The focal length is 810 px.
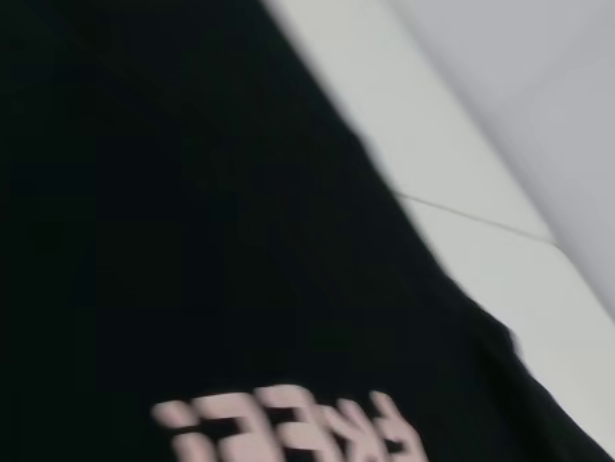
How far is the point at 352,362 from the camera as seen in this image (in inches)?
17.58

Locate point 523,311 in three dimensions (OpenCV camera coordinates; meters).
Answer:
(0.193, 0.072, 0.724)

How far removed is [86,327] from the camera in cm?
32.4

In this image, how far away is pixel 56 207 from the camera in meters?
0.36

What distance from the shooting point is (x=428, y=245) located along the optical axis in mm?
659

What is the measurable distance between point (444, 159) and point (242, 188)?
43.8 centimetres

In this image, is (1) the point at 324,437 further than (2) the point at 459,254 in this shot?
No

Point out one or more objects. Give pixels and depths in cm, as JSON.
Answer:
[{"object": "shirt", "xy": [126, 214], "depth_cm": 39.5}]

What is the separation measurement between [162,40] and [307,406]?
0.29 meters

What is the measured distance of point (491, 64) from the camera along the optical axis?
102.8 cm

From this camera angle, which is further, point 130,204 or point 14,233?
point 130,204

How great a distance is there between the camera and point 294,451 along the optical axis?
0.36 m

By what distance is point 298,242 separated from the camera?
497 mm

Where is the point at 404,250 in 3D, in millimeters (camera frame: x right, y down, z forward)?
(74, 15, 611)

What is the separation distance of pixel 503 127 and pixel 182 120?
2.014 ft

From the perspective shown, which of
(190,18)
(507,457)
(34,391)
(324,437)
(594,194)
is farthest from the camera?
(594,194)

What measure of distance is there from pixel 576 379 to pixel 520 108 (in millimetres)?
408

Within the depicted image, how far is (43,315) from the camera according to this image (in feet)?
1.03
